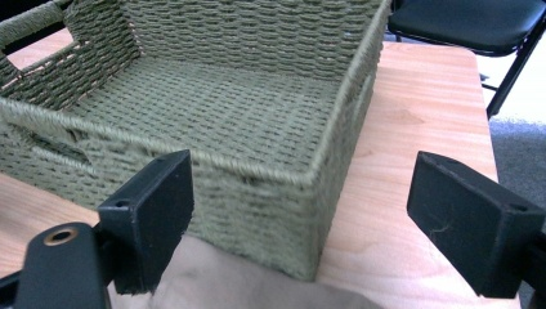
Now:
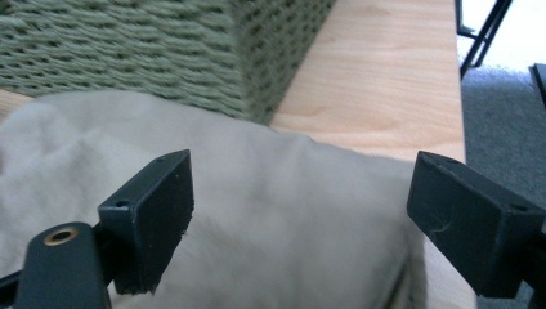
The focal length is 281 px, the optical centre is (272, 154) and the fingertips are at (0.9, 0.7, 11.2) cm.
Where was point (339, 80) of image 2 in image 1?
[382, 207]
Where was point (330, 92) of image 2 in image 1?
[374, 222]
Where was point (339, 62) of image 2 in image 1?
[379, 183]
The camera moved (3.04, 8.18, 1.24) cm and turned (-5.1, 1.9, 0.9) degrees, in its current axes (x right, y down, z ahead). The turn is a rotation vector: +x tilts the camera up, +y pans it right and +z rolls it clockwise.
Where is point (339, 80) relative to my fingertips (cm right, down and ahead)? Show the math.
Same point in image 1: (382, 207)
Lens distortion: small
With the camera's turn undone = (382, 207) rotated by (5.1, -1.9, -0.9) degrees = (371, 179)
Disparity in y = 179 - 80 = 99 px
Pixels from centre = 179 - 154 = 25 px
Depth = (focal length * move down - pixels from centre * move ahead) / disparity = (281 * 8.18 - 25 * 1.24) / 99 = (2298.58 - 31) / 99 = 2267.58 / 99 = 22.9 cm
Right of the camera = (x - centre x) * depth / focal length = (339 - 272) * 22.9 / 281 = 5.5 cm
Down from the camera = (y - centre y) * depth / focal length = (80 - 154) * 22.9 / 281 = -6.0 cm
Offset = (right, down, depth) - fingertips = (5.5, -6.0, 22.9) - (0.9, 0.7, 11.2) = (4.6, -6.7, 11.7) cm
Between the fingers? no
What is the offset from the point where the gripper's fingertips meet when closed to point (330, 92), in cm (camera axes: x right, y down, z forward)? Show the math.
Same point in image 1: (374, 222)
Lens distortion: small
With the camera's turn undone = (374, 222) rotated by (5.1, -1.9, -0.9) degrees = (363, 194)
Disparity in y = 194 - 92 = 102 px
Pixels from centre = 194 - 154 = 40 px
Depth = (focal length * move down - pixels from centre * move ahead) / disparity = (281 * 8.18 - 40 * 1.24) / 102 = (2298.58 - 49.6) / 102 = 2248.98 / 102 = 22.0 cm
Right of the camera = (x - centre x) * depth / focal length = (330 - 272) * 22.0 / 281 = 4.5 cm
Down from the camera = (y - centre y) * depth / focal length = (92 - 154) * 22.0 / 281 = -4.9 cm
Offset = (right, down, depth) - fingertips = (4.5, -4.9, 22.0) - (0.9, 0.7, 11.2) = (3.6, -5.6, 10.8) cm
Between the fingers? no
